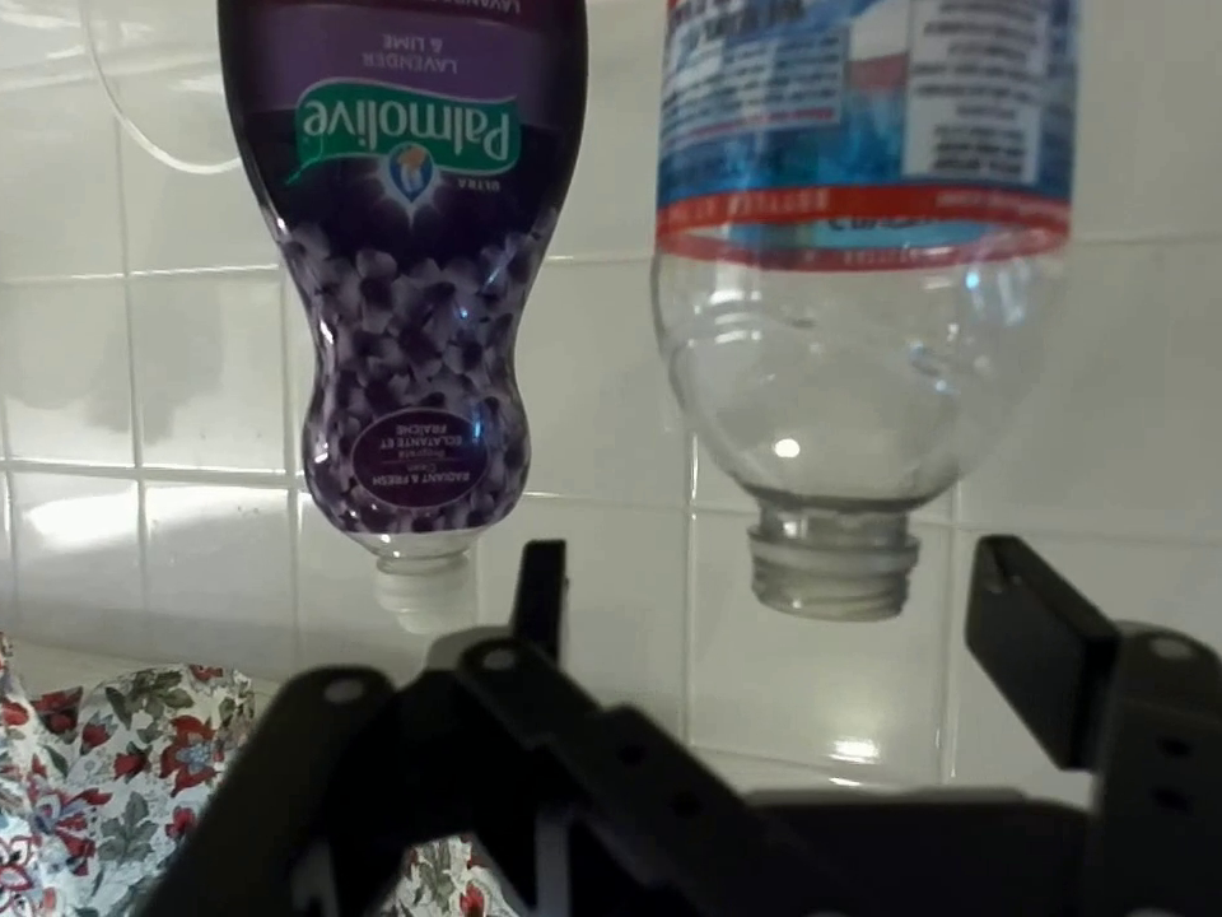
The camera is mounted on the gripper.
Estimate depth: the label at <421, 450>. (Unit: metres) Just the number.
0.258
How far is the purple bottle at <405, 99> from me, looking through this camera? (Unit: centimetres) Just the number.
24.5
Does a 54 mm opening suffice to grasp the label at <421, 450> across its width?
Yep.
